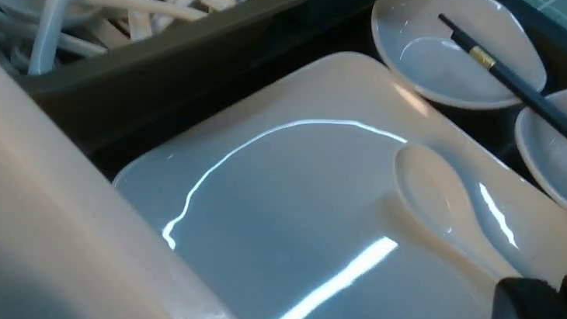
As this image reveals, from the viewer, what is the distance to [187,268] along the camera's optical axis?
23.6cm

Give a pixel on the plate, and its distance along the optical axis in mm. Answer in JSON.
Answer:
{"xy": [283, 228], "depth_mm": 416}

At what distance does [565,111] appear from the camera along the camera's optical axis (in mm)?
502

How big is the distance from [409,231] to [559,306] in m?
0.331

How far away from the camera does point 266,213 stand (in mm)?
420

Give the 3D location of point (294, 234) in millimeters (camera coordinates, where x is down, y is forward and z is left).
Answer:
(44, 415, -7)

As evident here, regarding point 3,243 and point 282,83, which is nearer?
point 3,243

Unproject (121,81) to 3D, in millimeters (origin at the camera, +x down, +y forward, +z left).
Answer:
(-43, 380, 88)

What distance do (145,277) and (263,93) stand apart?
26.0 centimetres

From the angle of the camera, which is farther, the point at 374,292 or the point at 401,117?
the point at 401,117

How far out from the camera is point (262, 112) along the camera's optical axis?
46.5 centimetres

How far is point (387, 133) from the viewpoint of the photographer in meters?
0.473

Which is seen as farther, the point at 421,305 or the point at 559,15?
the point at 559,15

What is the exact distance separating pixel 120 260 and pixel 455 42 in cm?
37.6

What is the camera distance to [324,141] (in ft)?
1.515

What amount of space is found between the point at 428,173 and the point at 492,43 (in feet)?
0.539

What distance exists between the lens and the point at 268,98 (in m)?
0.473

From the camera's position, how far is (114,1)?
441 mm
